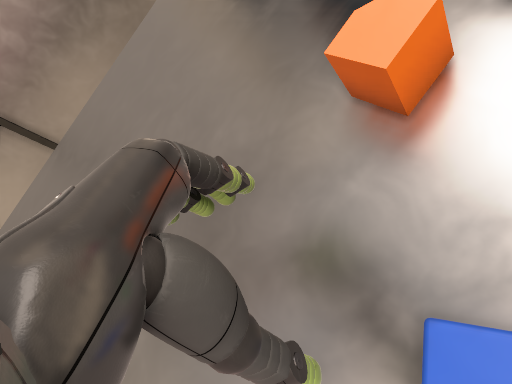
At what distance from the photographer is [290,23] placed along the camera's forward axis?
37.4 centimetres

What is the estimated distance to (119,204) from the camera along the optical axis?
0.095 m

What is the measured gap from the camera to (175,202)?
0.119 metres

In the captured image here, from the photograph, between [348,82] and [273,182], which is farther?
[273,182]

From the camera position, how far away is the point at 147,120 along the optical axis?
48.7 cm

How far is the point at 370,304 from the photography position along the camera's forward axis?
0.214 m

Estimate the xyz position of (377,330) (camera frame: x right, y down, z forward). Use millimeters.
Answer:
(75, 85, 206)

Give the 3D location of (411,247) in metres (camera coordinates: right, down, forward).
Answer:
(0.099, 0.035, 0.213)

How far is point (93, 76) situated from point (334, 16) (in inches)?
44.61

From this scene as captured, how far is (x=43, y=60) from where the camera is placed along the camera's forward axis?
1.112 m

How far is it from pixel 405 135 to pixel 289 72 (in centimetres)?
14.9

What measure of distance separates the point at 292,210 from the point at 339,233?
0.154 feet

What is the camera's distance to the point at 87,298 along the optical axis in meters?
0.072

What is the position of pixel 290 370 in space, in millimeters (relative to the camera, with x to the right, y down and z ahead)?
(14, 71, 133)

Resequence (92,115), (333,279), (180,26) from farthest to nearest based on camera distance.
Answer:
(92,115) → (180,26) → (333,279)

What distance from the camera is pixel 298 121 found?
31.1 centimetres

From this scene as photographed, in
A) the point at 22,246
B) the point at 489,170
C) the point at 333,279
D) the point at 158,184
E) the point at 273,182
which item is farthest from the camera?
the point at 273,182

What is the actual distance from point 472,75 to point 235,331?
235 mm

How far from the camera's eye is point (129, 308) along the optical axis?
7.9cm

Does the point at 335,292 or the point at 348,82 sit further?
the point at 348,82

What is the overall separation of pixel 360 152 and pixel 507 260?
0.117 m

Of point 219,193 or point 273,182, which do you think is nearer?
point 219,193
